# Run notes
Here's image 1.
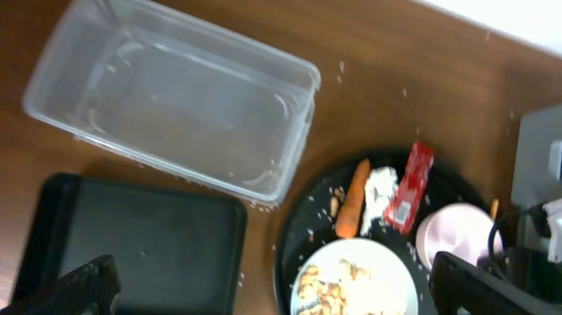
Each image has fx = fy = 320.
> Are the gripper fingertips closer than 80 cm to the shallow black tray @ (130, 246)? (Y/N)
Y.
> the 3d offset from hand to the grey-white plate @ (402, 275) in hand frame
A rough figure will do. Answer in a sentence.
The displacement from the fingertips to the grey-white plate @ (402, 275) in the end-effector frame is 18 cm right, 29 cm down and 28 cm forward.
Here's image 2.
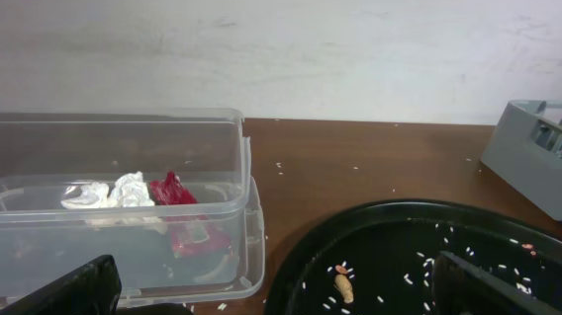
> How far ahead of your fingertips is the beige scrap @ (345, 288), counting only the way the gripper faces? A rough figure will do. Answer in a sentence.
Along the tool axis, the beige scrap @ (345, 288) sits beyond the tool tip by 14 cm.
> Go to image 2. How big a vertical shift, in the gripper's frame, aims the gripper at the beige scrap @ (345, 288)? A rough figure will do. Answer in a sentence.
For the arm to point straight at the beige scrap @ (345, 288), its up/down shift in the gripper's own frame is 16 cm down.
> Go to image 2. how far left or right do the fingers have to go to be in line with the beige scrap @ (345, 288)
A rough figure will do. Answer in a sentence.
The lateral offset of the beige scrap @ (345, 288) from the gripper fingertips is 6 cm right.
